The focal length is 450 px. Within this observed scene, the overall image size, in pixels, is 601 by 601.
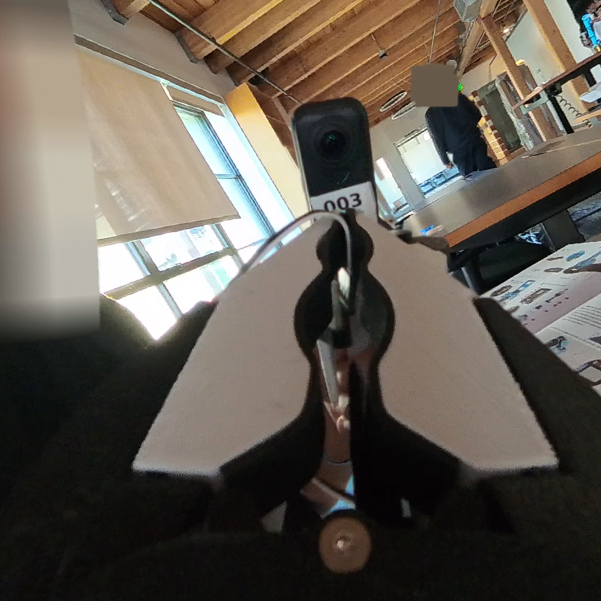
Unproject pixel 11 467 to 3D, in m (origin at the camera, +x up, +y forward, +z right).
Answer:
(-0.081, 0.250, -0.141)

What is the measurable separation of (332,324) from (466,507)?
9.3cm

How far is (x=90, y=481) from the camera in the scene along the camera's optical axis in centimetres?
6.8

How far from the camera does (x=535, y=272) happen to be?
60.1 cm

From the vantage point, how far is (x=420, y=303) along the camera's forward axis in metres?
0.092

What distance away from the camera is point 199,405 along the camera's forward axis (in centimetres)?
7.7

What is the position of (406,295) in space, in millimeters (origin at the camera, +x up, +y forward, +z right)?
(1, 95, 23)

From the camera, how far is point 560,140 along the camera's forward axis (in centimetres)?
159.9

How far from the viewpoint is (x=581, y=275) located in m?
0.479

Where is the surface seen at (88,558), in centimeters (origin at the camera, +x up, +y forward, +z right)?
(-3.0, 6.0, -2.5)

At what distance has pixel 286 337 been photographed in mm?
88

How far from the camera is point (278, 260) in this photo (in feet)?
0.356

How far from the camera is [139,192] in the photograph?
284.5 centimetres

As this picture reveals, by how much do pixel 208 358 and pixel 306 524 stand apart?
325mm
